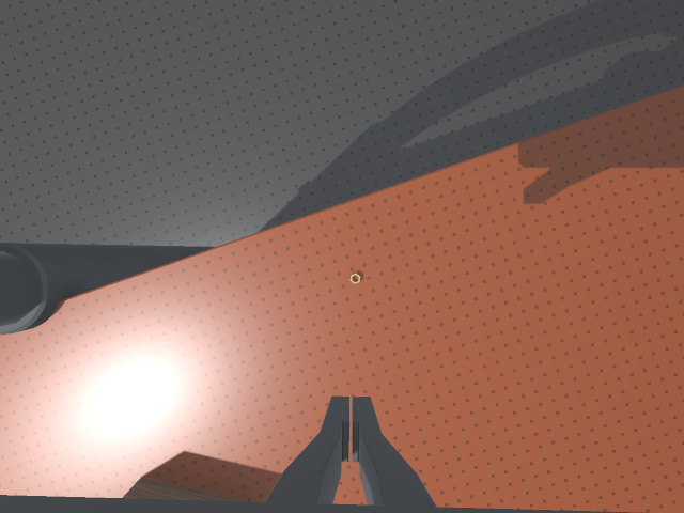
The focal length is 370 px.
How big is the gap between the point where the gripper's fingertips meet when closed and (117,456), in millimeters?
366

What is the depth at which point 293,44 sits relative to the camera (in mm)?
1202

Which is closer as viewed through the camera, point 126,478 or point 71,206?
point 126,478

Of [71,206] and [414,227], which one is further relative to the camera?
[71,206]

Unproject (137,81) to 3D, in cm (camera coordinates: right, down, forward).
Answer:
(-67.1, -57.3, 121.6)

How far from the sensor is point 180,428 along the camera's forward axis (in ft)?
1.24

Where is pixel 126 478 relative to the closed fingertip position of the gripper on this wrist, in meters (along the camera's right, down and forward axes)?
(-0.225, 0.168, 0.240)

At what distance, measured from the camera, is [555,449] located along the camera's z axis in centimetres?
37.1

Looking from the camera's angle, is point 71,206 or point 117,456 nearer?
point 117,456

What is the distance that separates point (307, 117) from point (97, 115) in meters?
0.69

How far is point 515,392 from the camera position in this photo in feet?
1.22

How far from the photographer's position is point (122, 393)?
379mm

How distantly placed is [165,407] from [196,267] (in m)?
0.15

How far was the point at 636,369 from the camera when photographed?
0.37 meters

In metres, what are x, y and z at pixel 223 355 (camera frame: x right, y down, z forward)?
(-0.120, 0.100, 0.376)

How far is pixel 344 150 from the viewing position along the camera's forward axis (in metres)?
1.21

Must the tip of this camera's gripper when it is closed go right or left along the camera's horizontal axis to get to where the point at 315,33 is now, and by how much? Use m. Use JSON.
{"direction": "left", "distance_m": 0.088}

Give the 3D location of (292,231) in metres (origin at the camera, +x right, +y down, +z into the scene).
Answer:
(-0.050, -0.025, 0.372)

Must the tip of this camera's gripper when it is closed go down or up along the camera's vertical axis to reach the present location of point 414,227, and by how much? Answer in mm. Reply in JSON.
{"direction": "up", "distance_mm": 89}

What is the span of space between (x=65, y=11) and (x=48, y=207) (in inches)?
25.48

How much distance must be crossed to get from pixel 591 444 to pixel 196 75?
1.36 metres

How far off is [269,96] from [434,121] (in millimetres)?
540

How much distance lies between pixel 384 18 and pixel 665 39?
0.89 metres

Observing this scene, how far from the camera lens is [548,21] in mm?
1184

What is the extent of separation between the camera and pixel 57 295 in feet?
1.23
